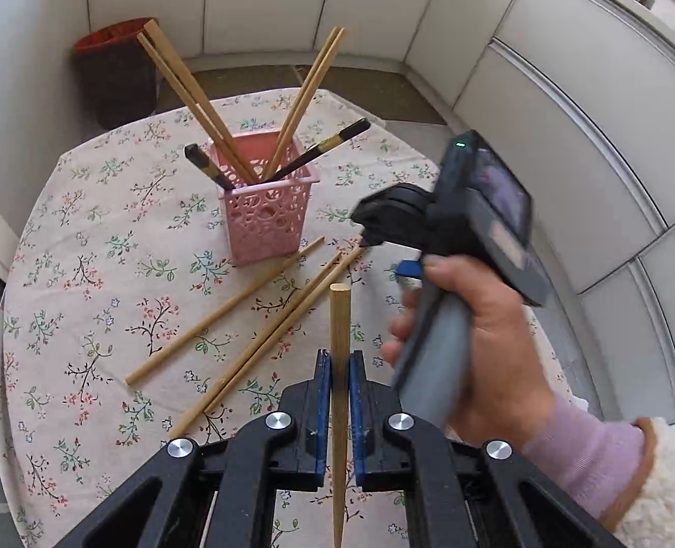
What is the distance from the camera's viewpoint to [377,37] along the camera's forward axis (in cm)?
97.4

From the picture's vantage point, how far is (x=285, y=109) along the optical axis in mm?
418

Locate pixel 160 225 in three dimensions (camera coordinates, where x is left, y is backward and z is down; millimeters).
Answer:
(191, -298, -54)

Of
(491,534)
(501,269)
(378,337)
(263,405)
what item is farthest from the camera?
(378,337)

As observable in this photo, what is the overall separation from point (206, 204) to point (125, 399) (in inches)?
8.64

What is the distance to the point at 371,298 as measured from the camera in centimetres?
31.0

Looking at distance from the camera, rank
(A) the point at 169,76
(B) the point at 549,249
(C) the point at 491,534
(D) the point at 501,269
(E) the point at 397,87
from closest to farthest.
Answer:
(C) the point at 491,534 → (D) the point at 501,269 → (A) the point at 169,76 → (B) the point at 549,249 → (E) the point at 397,87

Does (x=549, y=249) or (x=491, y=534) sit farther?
(x=549, y=249)

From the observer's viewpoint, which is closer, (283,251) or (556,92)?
(283,251)

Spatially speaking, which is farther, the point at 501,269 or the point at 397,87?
the point at 397,87

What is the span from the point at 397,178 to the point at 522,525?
1.356 feet

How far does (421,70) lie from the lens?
1.031 m

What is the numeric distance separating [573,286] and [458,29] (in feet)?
2.987

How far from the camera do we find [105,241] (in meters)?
0.274

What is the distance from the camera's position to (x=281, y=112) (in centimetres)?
41.3

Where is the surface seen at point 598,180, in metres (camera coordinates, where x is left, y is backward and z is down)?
(-0.618, -0.531, -0.230)

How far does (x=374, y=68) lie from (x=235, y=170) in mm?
1200

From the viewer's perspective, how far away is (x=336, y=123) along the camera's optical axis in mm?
434

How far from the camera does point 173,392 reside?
224 mm

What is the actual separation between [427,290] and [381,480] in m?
0.120

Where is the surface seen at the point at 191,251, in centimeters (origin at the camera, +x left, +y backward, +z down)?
(14.6, -29.1, -2.3)

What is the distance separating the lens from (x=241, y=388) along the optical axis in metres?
0.241

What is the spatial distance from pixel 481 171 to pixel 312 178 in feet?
0.404
